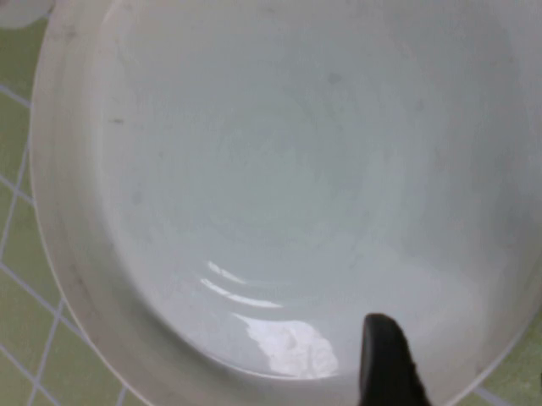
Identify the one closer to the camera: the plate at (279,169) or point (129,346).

the plate at (279,169)

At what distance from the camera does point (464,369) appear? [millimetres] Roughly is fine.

155 mm

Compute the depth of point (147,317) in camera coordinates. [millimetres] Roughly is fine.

214 mm

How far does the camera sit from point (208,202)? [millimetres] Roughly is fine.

195 mm

